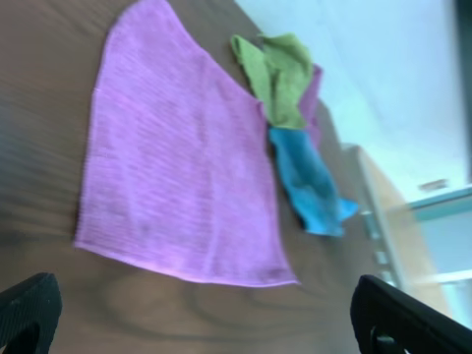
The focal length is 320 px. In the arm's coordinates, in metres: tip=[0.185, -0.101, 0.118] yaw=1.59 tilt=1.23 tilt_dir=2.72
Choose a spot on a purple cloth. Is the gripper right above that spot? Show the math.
Purple cloth: pixel (177, 217)
Where the gripper would land: (5, 325)
Error right in the picture ≈ 0.117 m
Error up in the picture ≈ 0.104 m
Picture right, in the arm's axes = (cos(yaw), sin(yaw)) = (cos(1.59), sin(1.59)) = (-0.019, 1.000)
Picture up, in the arm's axes = (-sin(yaw), cos(yaw)) = (-1.000, -0.019)
Move = error right * picture right + error up * picture up = 0.117 * (-0.019, 1.000) + 0.104 * (-1.000, -0.019) = (-0.106, 0.115) m
New position = tip + move = (0.185, -0.101) + (-0.106, 0.115) = (0.079, 0.014) m
Length of the move = sqrt((-0.106)^2 + 0.115^2) = 0.156 m
Lined up (within 0.02 m)? 0.156 >= 0.02, so no
